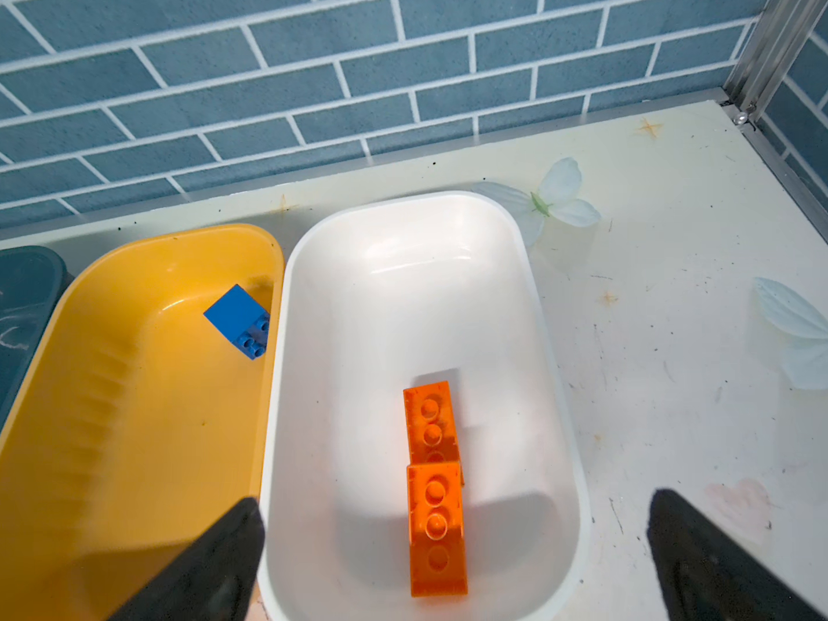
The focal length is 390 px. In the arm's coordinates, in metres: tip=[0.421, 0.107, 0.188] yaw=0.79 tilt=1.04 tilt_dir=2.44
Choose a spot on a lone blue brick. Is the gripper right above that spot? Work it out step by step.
Lone blue brick: pixel (240, 320)
Spot straight below the gripper: (484, 539)
Gap right in the picture ≈ -0.173 m
Gap up in the picture ≈ 0.131 m
Picture right, in the arm's axes = (cos(yaw), sin(yaw)) = (cos(0.79), sin(0.79)) = (0.704, 0.710)
Picture up, in the arm's axes = (-sin(yaw), cos(yaw)) = (-0.710, 0.704)
Move = gap right × picture right + gap up × picture up = -0.173 × (0.704, 0.710) + 0.131 × (-0.710, 0.704) = (-0.215, -0.031) m
Goal = tip + move = (0.421, 0.107) + (-0.215, -0.031) = (0.206, 0.076) m
Distance to move = √((-0.215)² + (-0.031)²) = 0.217 m
Lined up (within 0.02 m)? 0.217 ≥ 0.02, so no
